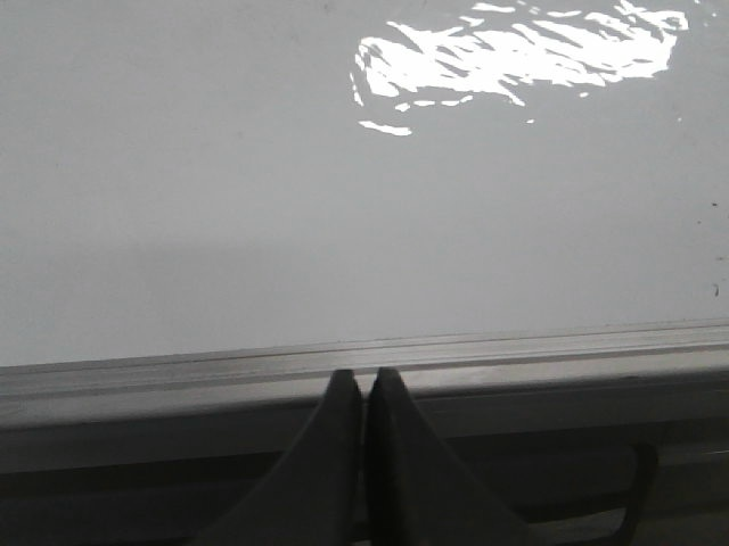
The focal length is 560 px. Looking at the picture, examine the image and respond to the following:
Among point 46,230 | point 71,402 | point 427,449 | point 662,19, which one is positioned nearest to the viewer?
point 427,449

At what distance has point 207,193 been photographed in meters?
0.206

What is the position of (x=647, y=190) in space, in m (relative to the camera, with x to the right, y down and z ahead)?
(0.106, -0.023, 0.213)

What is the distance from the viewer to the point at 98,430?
0.183 m

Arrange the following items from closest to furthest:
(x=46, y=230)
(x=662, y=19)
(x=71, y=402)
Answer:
(x=71, y=402) < (x=46, y=230) < (x=662, y=19)

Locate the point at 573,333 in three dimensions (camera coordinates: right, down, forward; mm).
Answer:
(74, 30, 202)

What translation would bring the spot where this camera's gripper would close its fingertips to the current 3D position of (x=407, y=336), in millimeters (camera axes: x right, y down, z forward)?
(15, -3, 82)

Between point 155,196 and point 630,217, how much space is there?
0.576 feet

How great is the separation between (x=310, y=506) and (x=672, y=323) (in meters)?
0.182

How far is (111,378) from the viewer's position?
0.184m

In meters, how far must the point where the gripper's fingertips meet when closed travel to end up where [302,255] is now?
0.096

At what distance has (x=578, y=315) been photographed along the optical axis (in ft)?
0.669

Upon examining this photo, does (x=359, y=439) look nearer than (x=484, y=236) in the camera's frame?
Yes

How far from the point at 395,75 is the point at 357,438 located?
0.521 ft

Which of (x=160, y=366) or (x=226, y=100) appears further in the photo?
(x=226, y=100)

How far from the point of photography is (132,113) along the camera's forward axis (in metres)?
0.210

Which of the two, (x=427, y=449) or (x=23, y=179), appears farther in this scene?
(x=23, y=179)

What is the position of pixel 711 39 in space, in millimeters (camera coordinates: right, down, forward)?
(136, -83, 222)

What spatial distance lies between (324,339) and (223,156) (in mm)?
77

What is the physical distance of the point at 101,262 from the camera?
0.200m

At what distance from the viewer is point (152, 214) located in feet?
0.670

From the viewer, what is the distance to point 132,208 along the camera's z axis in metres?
0.204

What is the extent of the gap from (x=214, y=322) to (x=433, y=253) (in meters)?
0.082

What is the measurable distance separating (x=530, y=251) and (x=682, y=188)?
64 millimetres

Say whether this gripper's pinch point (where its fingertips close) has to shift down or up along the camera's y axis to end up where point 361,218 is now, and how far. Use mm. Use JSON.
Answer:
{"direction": "up", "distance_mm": 45}

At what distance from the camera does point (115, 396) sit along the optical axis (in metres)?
0.182

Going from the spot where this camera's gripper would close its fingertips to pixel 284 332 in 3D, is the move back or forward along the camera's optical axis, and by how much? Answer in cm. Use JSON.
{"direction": "forward", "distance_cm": 8.2}
